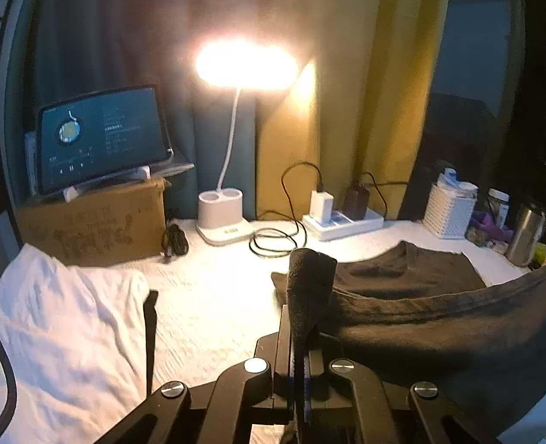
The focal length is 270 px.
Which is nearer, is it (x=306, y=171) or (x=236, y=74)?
(x=236, y=74)

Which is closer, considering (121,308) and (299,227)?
(121,308)

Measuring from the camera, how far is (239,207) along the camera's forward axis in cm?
53.0

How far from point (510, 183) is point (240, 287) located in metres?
1.120

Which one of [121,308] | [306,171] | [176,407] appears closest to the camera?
[176,407]

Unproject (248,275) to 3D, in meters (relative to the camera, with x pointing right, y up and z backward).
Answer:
(-0.040, -0.084, -0.412)

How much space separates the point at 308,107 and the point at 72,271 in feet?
1.499

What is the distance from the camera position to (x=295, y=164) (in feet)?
1.687

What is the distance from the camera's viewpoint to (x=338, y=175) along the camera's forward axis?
0.560 metres

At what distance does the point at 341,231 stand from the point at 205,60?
16.07 inches

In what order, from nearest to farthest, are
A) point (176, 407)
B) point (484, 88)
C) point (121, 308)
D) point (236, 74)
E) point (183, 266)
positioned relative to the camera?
point (176, 407), point (121, 308), point (236, 74), point (183, 266), point (484, 88)

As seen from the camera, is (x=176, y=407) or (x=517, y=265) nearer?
(x=176, y=407)

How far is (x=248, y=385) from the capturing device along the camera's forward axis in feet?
0.222

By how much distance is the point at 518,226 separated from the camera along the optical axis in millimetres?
428

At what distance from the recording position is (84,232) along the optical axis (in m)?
0.344

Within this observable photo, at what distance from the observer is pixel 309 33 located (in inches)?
13.98

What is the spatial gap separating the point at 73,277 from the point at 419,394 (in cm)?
38.8

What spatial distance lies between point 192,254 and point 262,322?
19.0 cm

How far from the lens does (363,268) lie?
0.421 metres

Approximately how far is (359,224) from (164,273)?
0.399 m

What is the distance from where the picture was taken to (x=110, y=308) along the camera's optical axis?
27.6 centimetres

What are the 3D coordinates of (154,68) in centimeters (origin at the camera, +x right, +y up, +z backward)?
(-21.8, 28.0, -38.8)

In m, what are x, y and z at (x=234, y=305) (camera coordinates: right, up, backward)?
(-0.055, -0.113, -0.350)
